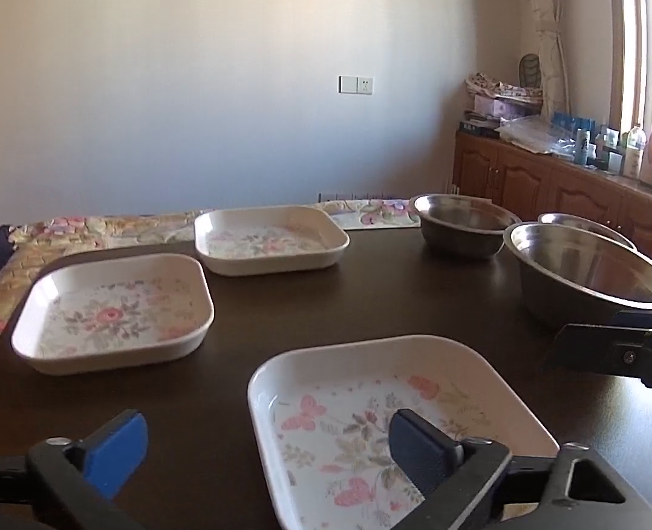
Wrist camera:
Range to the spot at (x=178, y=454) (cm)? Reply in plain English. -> The camera sees the spot at (x=178, y=454) at a depth of 19.7cm.
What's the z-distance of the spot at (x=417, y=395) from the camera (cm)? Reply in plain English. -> Relative to the camera, the spot at (x=417, y=395) sits at a depth of 24.8cm.
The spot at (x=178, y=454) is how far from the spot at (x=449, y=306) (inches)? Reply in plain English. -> distance from the spot at (x=449, y=306) to the spot at (x=178, y=454) is roughly 9.5in
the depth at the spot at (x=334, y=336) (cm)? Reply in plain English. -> The distance between the lens and the spot at (x=334, y=336) is 30.6cm.
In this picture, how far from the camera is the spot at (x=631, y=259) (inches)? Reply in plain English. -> Measured from the camera, the spot at (x=631, y=259) is 13.9in away.
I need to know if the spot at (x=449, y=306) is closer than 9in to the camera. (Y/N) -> N
